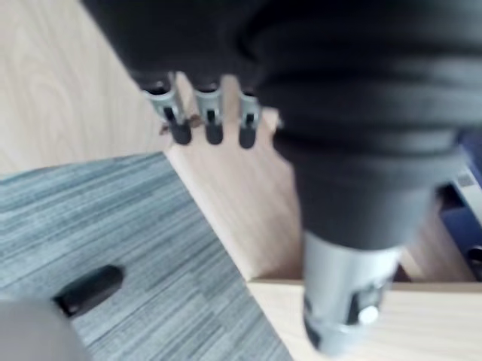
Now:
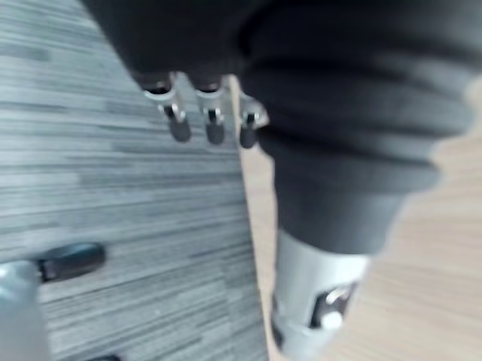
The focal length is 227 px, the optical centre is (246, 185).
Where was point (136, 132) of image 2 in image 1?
[14, 179]
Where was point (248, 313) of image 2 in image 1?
[243, 314]
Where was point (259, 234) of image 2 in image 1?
[220, 227]
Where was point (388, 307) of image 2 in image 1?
hidden
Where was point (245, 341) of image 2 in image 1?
[253, 342]
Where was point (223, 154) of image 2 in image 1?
[141, 159]
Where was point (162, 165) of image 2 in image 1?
[65, 202]
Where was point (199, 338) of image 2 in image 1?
out of view
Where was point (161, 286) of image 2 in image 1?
[124, 336]
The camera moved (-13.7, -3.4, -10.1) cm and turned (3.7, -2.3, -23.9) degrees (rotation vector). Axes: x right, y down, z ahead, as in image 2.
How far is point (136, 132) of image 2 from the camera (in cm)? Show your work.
Match in image 1: (14, 179)
Lens distortion: small
With the camera's turn undone = (14, 179) rotated by (-3.7, 2.3, 23.9) degrees = (52, 106)
Disparity in x = 52 − 136 = -84 px
Pixels from centre = 52 − 246 = -194 px
Depth = (focal length × move right − pixels from centre × move ahead) ÷ disparity = (227 × (-13.7) − (-194) × (-10.1)) ÷ (-84) = (-3109.9 − 1959.4) ÷ (-84) = -5069.3 ÷ (-84) = 60.3 cm
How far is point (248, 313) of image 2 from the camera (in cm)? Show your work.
Match in image 1: (243, 314)
Lens distortion: small
With the camera's turn undone = (243, 314) rotated by (-3.7, 2.3, 23.9) degrees = (195, 322)
Disparity in x = 195 − 248 = -53 px
Pixels from centre = 195 − 246 = -51 px
Depth = (focal length × move right − pixels from centre × move ahead) ÷ disparity = (227 × (-13.7) − (-51) × (-10.1)) ÷ (-53) = (-3109.9 − 515.1) ÷ (-53) = -3625 ÷ (-53) = 68.4 cm
